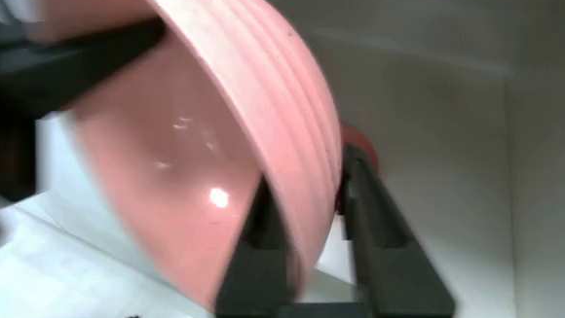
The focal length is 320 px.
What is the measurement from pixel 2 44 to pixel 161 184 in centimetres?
8.2

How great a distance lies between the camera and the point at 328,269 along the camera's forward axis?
0.318m

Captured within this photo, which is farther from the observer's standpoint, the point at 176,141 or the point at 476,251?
the point at 476,251

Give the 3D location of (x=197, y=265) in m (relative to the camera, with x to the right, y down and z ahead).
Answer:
(-0.041, 0.052, 0.156)

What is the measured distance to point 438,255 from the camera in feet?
1.052

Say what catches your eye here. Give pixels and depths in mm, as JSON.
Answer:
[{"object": "pink bowl", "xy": [207, 153], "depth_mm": 161}]

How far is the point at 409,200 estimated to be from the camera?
362 mm

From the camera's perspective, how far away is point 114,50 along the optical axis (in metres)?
0.133

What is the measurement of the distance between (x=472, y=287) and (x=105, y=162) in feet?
1.073

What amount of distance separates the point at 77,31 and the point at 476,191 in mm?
399

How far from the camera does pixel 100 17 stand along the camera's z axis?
5.00 inches

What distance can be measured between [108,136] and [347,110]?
309mm

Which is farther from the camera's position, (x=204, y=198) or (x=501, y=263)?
(x=501, y=263)

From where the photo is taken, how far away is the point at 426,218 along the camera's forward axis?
0.348m

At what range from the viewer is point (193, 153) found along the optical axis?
0.532ft

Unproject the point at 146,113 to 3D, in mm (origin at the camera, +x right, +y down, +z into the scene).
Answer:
(-66, -22, 158)

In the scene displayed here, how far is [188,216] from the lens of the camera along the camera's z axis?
0.163 meters

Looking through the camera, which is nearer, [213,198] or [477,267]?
[213,198]
